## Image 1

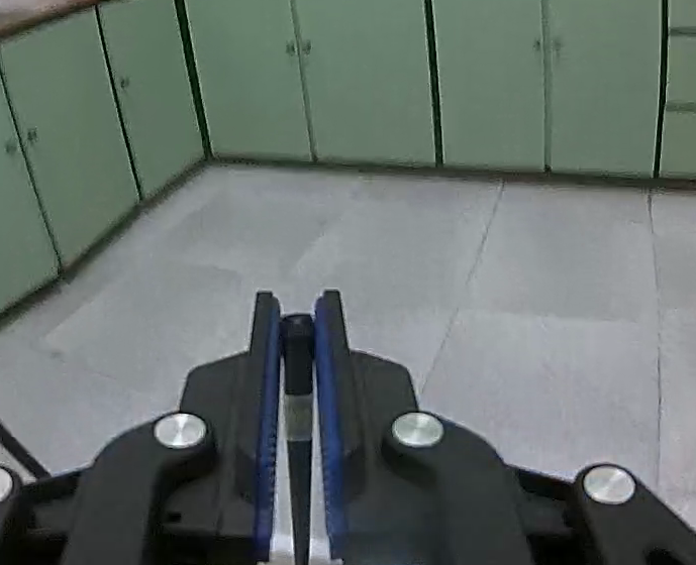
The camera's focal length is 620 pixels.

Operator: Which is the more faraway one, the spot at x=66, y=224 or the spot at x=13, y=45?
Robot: the spot at x=66, y=224
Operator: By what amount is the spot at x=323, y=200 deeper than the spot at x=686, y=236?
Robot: about 0.47 metres
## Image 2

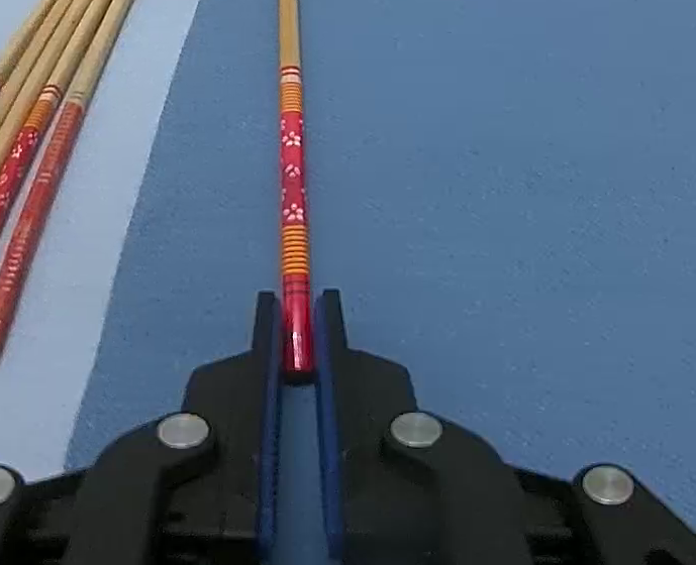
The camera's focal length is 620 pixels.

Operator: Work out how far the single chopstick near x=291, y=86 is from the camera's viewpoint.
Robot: about 0.17 metres
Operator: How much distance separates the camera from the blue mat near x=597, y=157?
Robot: about 0.15 metres
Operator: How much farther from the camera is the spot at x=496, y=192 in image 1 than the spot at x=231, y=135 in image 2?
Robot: 1.80 metres
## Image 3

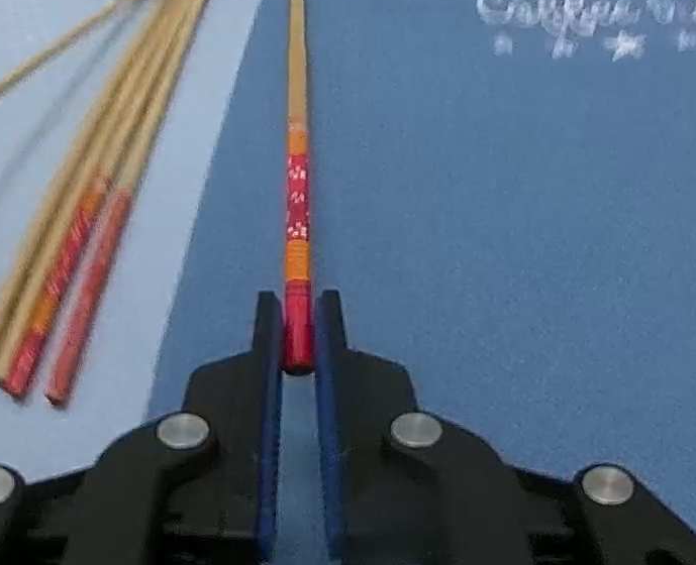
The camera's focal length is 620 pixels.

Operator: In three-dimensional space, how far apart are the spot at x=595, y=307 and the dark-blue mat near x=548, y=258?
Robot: about 0.02 metres
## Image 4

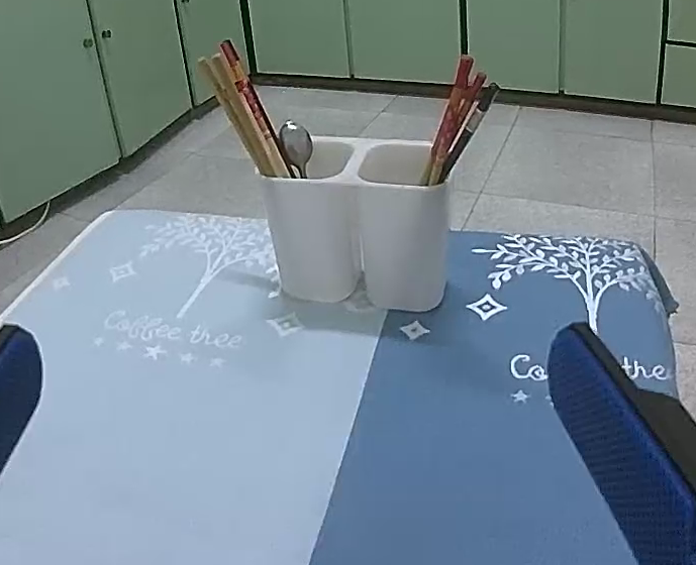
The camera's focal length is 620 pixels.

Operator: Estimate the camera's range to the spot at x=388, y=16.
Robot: about 2.16 metres
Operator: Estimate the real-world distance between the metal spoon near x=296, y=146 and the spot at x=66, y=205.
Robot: about 1.52 metres
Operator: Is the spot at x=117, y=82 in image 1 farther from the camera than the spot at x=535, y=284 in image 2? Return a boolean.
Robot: true
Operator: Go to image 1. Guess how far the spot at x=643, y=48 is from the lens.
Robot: about 1.58 metres
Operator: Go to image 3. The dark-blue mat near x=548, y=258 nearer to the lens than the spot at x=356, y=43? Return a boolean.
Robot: true
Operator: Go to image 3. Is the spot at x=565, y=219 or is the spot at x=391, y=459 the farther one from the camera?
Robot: the spot at x=565, y=219
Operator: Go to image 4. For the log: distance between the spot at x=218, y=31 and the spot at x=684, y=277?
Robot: about 1.90 metres
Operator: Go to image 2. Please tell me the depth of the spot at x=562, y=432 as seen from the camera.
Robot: about 0.12 metres
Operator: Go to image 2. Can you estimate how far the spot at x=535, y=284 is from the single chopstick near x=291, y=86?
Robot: about 0.09 metres
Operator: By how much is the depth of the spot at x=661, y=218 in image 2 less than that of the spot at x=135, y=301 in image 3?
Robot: 0.04 metres
